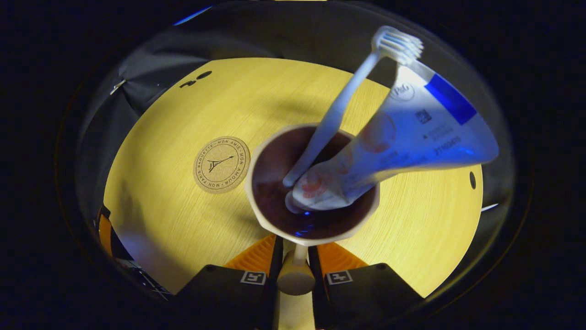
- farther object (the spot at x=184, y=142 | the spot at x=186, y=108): The spot at x=186, y=108
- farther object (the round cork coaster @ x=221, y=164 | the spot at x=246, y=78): The spot at x=246, y=78
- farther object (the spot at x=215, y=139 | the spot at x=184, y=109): The spot at x=184, y=109
